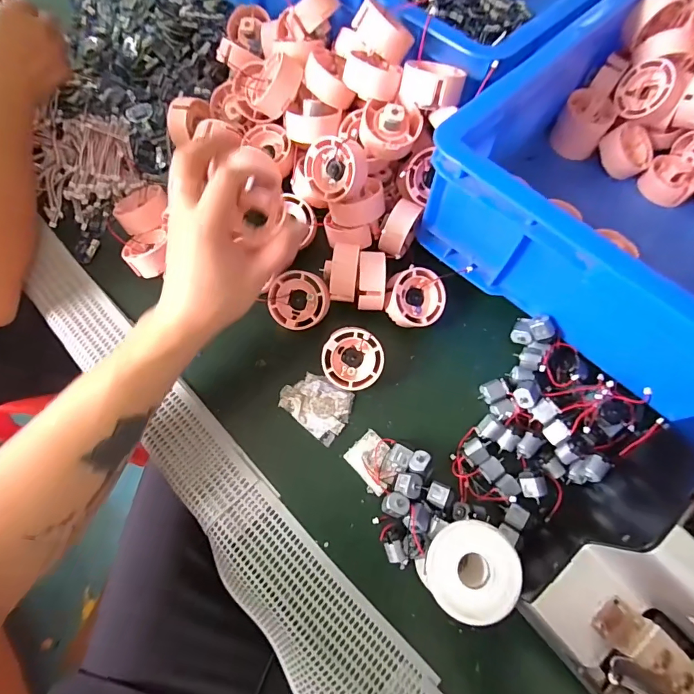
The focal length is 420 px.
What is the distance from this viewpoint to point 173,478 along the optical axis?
36.9 cm

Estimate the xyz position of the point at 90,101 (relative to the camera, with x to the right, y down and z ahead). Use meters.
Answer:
(-0.307, -0.294, 0.508)

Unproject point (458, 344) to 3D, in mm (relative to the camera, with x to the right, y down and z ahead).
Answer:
(110, -3, 420)

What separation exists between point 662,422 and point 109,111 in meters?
0.65

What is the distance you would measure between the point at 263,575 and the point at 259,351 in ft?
0.66

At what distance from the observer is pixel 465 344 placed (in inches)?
16.49

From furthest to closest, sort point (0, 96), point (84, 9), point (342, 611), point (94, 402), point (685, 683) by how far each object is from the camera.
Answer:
point (84, 9) > point (0, 96) > point (342, 611) > point (94, 402) > point (685, 683)

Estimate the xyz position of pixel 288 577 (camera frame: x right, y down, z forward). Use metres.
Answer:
(-0.048, 0.189, 0.347)

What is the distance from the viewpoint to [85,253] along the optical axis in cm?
44.4

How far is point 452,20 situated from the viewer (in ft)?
1.78

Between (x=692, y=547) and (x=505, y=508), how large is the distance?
14.6cm

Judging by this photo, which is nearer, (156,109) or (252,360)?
(252,360)

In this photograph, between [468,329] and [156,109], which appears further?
[156,109]

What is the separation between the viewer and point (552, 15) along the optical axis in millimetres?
383

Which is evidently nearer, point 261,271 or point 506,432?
point 261,271

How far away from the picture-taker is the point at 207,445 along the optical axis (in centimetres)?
37.8

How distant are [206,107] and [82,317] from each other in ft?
0.86

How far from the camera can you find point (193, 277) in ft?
1.00

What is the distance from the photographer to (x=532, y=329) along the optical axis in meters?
0.39

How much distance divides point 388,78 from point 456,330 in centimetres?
24.1

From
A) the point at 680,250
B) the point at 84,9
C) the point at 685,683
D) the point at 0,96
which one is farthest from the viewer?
the point at 84,9

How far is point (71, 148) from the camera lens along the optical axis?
475 millimetres

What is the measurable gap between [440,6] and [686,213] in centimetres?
39.9
